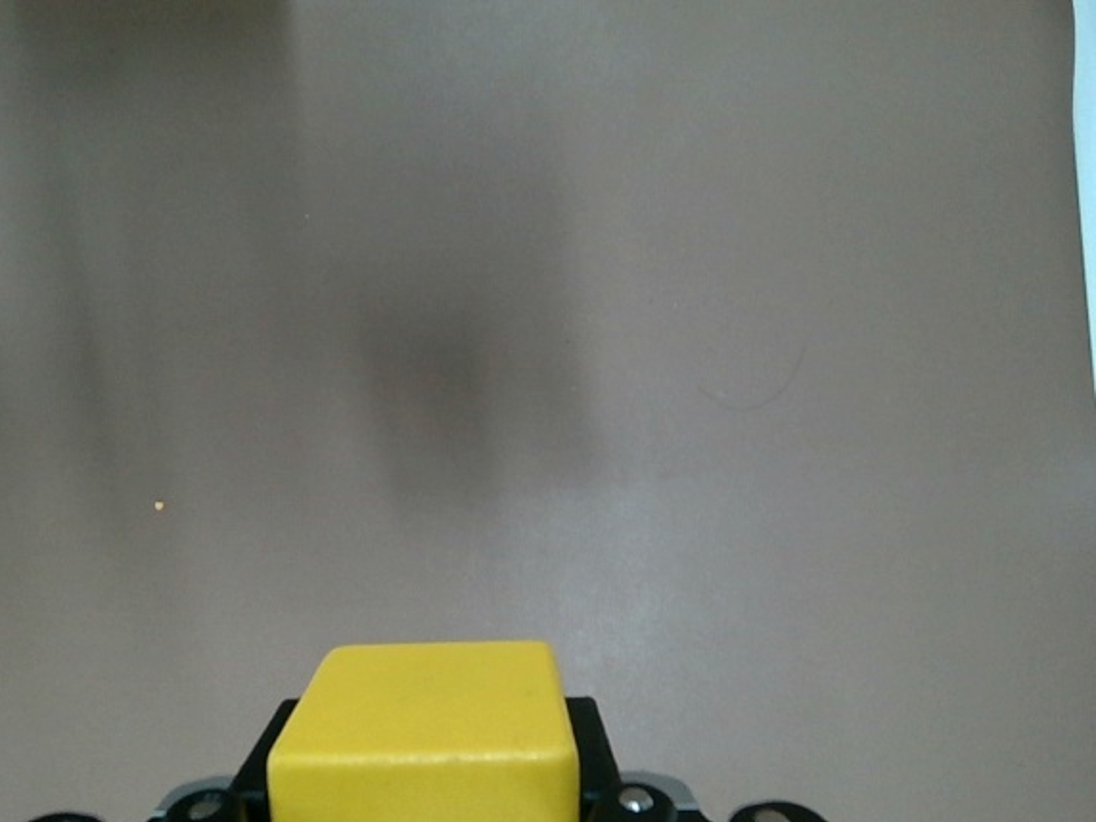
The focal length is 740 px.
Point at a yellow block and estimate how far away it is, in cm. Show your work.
Location: (426, 786)
Edge pixels: (269, 780), (577, 780)
Apparent span = 577 - 269 = 308 px
Real span ≈ 4.9 cm
Depth = focal length · real span / apparent span = 740 · 4.9 / 308 = 11.8 cm
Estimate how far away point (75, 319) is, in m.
0.39
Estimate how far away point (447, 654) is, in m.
0.16
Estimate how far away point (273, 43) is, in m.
0.38
